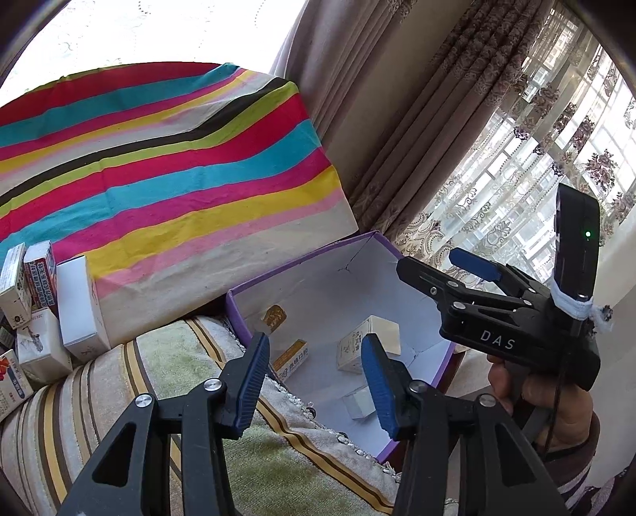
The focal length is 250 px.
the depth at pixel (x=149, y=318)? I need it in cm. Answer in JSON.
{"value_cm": 19.2}

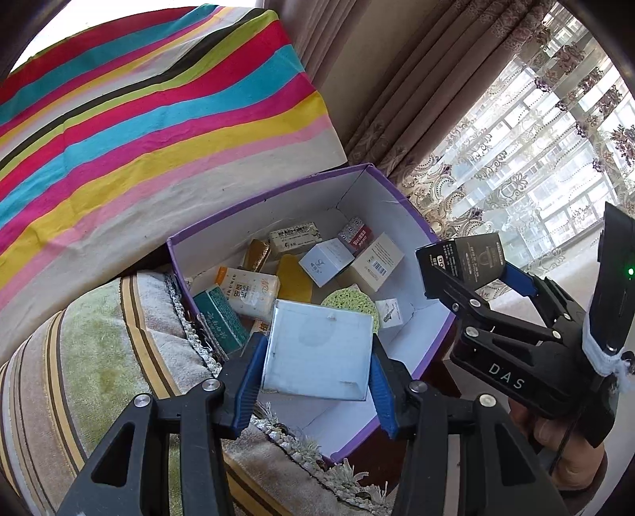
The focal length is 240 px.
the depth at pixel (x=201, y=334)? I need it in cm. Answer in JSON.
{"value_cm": 16.9}

